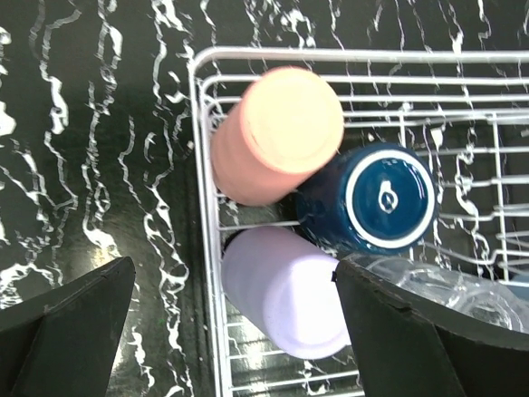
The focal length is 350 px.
If something is placed just left of the salmon-pink cup located at (282, 131) in the picture, is it on the side of the salmon-pink cup located at (282, 131) that faces the blue cup located at (370, 201)?
Answer: No.
Which side edge of the frame is the rack located at (457, 108) closest to: left or right?
Answer: Right.
If a card slides sideways across the lens and the blue cup located at (370, 201) is still visible after the salmon-pink cup located at (282, 131) is hidden, which side did the card come from, left or right?
Answer: Left.
